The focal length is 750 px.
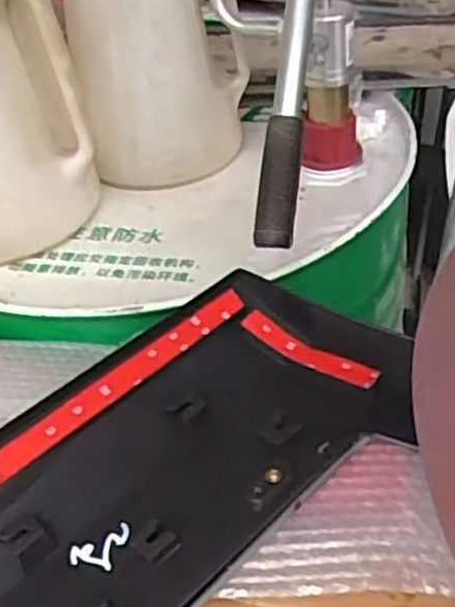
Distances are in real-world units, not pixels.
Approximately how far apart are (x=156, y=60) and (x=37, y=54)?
4.37 inches

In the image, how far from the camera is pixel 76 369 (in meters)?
0.599

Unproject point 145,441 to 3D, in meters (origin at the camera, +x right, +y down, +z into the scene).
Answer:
(-0.052, 0.087, 0.481)

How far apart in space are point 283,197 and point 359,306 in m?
0.278

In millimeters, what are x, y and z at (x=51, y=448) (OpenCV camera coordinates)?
(-108, 88, 466)

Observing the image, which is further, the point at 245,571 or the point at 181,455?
the point at 181,455

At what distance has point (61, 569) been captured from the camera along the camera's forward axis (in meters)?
0.435

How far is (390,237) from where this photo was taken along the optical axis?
76.1 cm

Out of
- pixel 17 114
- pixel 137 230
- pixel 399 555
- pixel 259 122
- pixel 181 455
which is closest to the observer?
pixel 399 555

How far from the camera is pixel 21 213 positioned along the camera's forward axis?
26.81 inches

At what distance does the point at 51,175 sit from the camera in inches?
26.99

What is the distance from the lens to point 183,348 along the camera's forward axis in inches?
20.72

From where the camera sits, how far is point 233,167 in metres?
0.788

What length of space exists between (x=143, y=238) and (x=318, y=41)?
0.245 m

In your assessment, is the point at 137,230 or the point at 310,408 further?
the point at 137,230

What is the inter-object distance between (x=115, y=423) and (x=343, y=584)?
0.168m

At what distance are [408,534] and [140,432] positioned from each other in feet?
0.565

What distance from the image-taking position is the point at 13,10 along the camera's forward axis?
24.79 inches

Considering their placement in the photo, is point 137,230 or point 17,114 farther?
point 137,230

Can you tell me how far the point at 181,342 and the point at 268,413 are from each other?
81 millimetres

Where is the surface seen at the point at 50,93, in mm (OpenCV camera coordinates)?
(-164, -195, 686)

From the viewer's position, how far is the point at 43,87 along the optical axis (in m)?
0.680

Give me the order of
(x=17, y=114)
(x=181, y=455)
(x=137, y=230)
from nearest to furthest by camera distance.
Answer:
(x=181, y=455) < (x=17, y=114) < (x=137, y=230)
